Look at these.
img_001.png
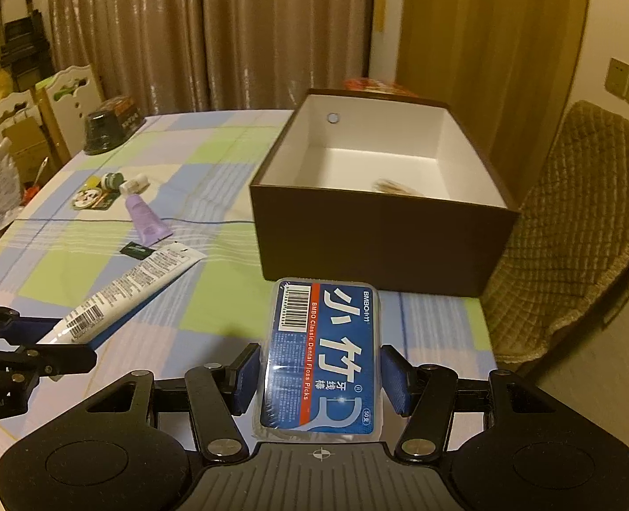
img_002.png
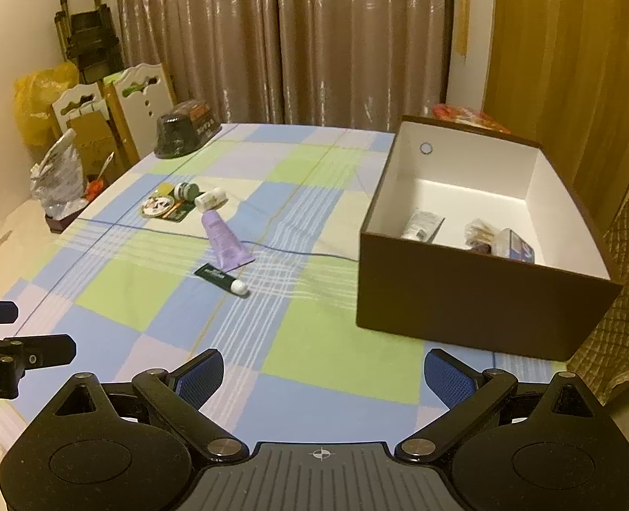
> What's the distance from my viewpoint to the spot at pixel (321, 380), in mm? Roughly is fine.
about 277mm
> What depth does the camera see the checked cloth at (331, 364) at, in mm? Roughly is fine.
about 289mm
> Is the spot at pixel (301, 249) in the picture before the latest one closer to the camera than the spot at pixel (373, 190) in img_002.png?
yes
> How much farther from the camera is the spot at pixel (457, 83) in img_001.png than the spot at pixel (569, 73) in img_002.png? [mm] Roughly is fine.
186mm
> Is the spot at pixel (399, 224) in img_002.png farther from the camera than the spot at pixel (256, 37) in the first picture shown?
no
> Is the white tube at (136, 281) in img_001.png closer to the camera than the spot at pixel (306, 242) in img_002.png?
yes
